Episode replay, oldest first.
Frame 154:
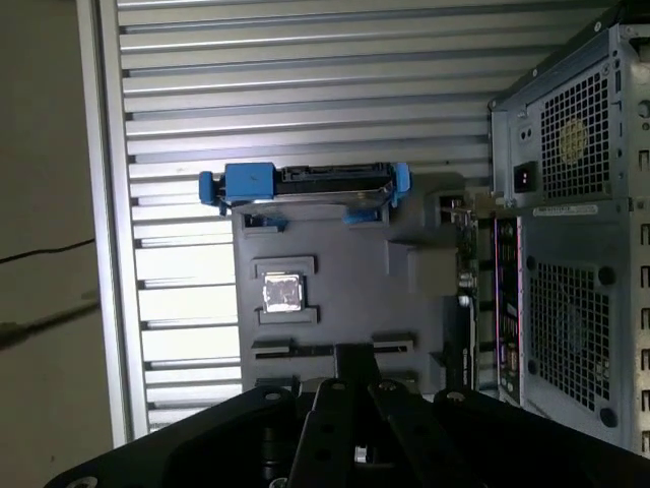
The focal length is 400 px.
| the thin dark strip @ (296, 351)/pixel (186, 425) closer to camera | Pixel (186, 425) |
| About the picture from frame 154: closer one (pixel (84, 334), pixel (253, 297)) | Pixel (253, 297) |
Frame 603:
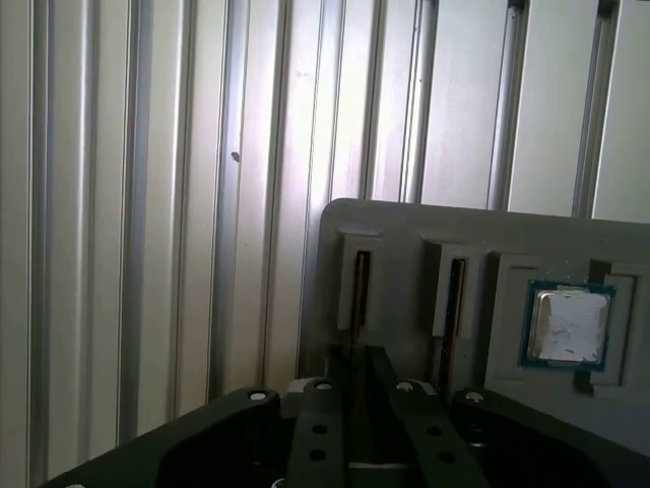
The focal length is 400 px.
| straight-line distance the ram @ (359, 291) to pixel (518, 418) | 68 mm |
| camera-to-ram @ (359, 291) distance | 150 mm |
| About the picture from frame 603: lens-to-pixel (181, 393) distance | 181 mm |
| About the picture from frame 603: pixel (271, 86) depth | 170 mm |
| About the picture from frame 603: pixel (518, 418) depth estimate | 99 mm |
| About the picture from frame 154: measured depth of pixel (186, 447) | 86 mm |
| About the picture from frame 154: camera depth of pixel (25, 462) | 1193 mm |
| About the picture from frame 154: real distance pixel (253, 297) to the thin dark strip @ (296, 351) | 63 mm |
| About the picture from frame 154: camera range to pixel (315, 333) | 374 mm |
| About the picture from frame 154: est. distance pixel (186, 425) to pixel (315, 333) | 283 mm |
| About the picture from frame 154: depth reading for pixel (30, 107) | 1142 mm |
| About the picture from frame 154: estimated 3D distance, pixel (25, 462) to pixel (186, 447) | 1529 mm |
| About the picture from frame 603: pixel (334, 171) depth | 173 mm |
